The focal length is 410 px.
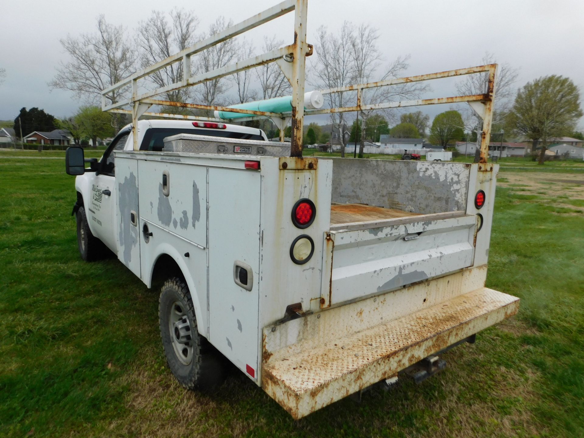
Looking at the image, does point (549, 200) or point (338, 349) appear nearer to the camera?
point (338, 349)

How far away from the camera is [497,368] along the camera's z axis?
3.25 metres

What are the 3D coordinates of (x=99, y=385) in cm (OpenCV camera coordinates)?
(-138, 119, 291)

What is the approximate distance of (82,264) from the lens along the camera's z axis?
220 inches

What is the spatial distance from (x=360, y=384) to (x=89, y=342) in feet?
8.60

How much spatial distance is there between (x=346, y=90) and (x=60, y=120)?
243 feet

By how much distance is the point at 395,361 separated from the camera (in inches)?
83.5

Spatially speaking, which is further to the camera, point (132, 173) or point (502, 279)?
point (502, 279)

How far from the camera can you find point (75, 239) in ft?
22.8

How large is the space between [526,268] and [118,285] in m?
5.33

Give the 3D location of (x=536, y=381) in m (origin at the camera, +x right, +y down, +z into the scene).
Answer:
(1.84, 1.22, 3.06)

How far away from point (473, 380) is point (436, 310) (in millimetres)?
840

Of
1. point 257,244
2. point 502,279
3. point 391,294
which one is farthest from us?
point 502,279

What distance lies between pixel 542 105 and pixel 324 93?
2137 inches

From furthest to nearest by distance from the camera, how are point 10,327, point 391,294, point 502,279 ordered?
1. point 502,279
2. point 10,327
3. point 391,294

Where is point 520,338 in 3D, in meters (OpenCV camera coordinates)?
(2.07, 1.08, 3.68)

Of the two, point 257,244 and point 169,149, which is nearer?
point 257,244

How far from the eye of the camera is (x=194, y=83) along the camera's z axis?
2555 mm

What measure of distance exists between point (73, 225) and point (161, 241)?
246 inches

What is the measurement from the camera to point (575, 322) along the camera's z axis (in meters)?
3.89

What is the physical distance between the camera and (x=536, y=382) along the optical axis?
304 cm

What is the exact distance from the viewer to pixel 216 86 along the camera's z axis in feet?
79.4

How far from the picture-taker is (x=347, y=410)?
8.80 ft
